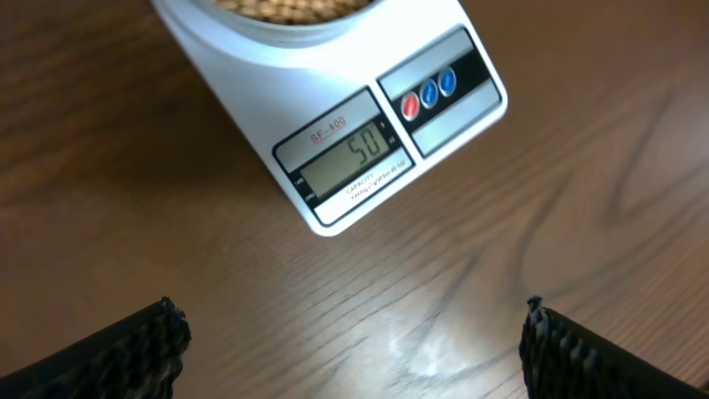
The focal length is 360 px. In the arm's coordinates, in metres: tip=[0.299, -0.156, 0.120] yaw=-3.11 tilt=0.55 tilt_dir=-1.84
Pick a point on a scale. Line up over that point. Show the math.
Scale: at (356, 106)
Going straight down, the gripper lands at: (318, 267)
Offset right in the picture: about 0.018 m
Offset up in the picture: about 0.094 m
Picture right, in the arm's axes = (cos(yaw), sin(yaw)) = (cos(-3.11), sin(-3.11)) = (-1.000, -0.032)
Picture up, in the arm's axes = (-sin(yaw), cos(yaw)) = (0.032, -1.000)
Move = offset right * picture right + offset up * picture up = 0.018 * (-1.000, -0.032) + 0.094 * (0.032, -1.000) = (-0.015, -0.095) m
Goal = tip + move = (0.299, -0.156) + (-0.015, -0.095) = (0.284, -0.251) m
Distance to move = sqrt((-0.015)^2 + (-0.095)^2) = 0.096 m
Already lined up (within 0.02 m)? 0.096 >= 0.02, so no
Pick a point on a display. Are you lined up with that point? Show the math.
Display: at (362, 147)
Going straight down, the gripper lands at: (318, 267)
Offset right in the picture: about 0.023 m
Offset up in the picture: about 0.071 m
Picture right, in the arm's axes = (cos(yaw), sin(yaw)) = (cos(-3.11), sin(-3.11)) = (-1.000, -0.032)
Picture up, in the arm's axes = (-sin(yaw), cos(yaw)) = (0.032, -1.000)
Move = offset right * picture right + offset up * picture up = 0.023 * (-1.000, -0.032) + 0.071 * (0.032, -1.000) = (-0.021, -0.072) m
Goal = tip + move = (0.299, -0.156) + (-0.021, -0.072) = (0.278, -0.228) m
Distance to move = sqrt((-0.021)^2 + (-0.072)^2) = 0.075 m
Lined up (within 0.02 m)? 0.075 >= 0.02, so no
